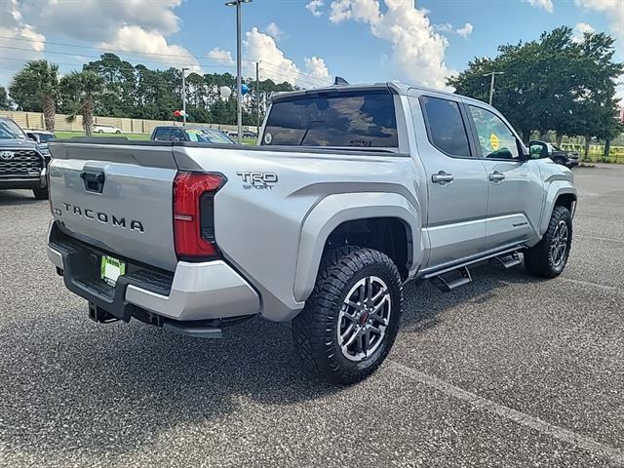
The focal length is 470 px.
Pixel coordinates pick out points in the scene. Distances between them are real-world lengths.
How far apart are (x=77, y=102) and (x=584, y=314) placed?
45.5m

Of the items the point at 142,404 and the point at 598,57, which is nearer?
the point at 142,404

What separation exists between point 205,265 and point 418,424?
137cm

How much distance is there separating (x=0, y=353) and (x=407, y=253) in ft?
9.20

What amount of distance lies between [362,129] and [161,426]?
7.81ft

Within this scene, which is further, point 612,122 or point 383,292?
point 612,122

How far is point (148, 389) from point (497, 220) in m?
3.19

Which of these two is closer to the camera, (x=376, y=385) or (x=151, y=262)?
(x=151, y=262)

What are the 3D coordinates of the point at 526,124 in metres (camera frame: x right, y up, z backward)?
(17.58, 8.97, -38.78)

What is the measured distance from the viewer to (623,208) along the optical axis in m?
12.1

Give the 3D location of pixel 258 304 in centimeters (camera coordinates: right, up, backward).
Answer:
(-27, -36, -241)

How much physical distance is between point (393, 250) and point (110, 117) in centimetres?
7719

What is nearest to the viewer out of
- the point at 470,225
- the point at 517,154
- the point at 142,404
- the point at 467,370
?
the point at 142,404

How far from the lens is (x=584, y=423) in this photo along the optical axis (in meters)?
2.51

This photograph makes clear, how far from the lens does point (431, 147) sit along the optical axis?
3.47 metres

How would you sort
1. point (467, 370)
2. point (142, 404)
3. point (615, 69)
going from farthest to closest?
point (615, 69), point (467, 370), point (142, 404)

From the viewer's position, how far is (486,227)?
4.09 metres

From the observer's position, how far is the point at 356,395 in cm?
275

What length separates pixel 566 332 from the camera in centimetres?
372

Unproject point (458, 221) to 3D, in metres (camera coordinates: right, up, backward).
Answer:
(1.16, 0.10, -3.74)

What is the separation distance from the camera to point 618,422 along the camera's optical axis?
2.52m

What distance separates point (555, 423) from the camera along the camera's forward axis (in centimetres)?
250

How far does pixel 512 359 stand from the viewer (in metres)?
3.25
